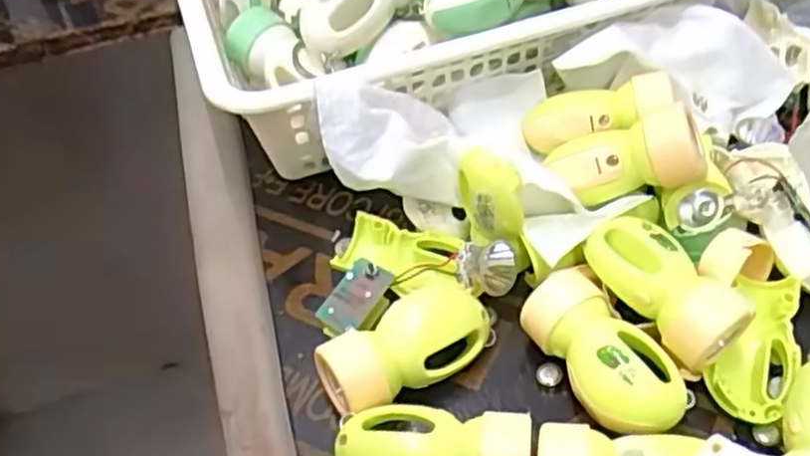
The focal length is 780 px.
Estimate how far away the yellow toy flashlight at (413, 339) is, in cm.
31.0
